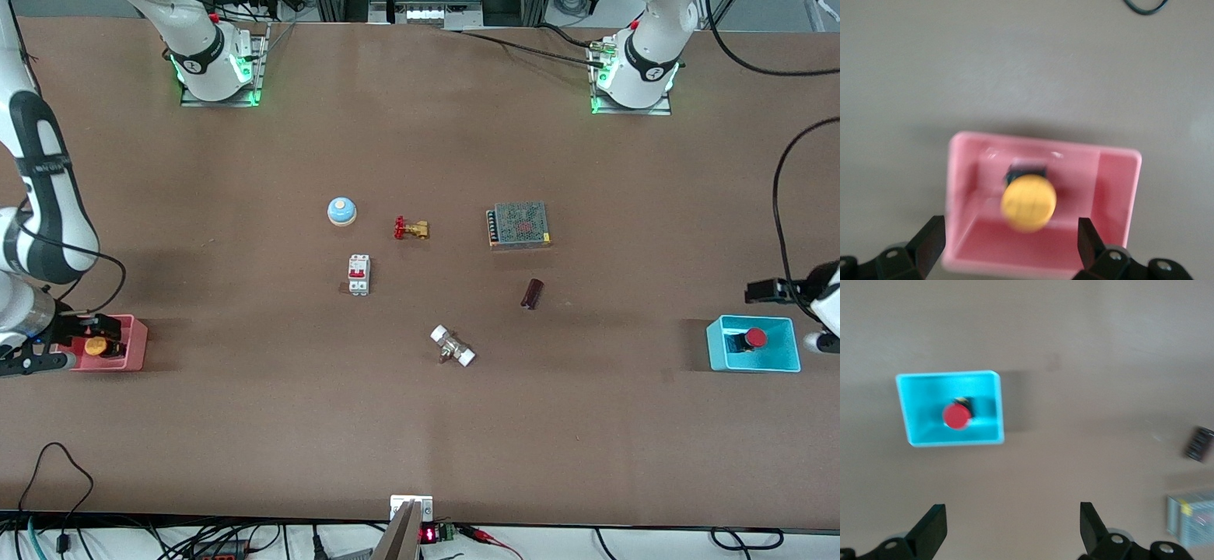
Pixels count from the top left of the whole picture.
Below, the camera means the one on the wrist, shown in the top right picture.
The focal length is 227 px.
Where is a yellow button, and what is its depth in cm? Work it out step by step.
Pixel: (1028, 203)
Opposite edges: (1006, 188), (1050, 217)
Span in pixels = √((1050 - 1006)² + (217 - 188)²) = 53 px
Real span ≈ 3.9 cm
Distance = focal length · real span / span in pixels = 227 · 3.9 / 53 = 16.7 cm
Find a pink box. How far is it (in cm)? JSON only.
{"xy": [1114, 193], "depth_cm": 21.3}
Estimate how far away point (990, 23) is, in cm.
22.5
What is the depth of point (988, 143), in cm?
23.8
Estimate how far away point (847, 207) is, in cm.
24.5
